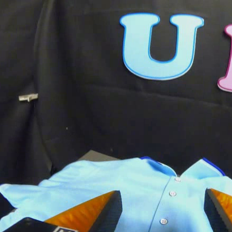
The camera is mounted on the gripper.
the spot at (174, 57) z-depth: 58.4 centimeters.
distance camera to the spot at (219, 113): 58.5 centimeters.
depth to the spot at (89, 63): 73.0 centimeters.
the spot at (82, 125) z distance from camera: 88.0 centimeters.
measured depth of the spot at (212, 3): 44.3 centimeters.
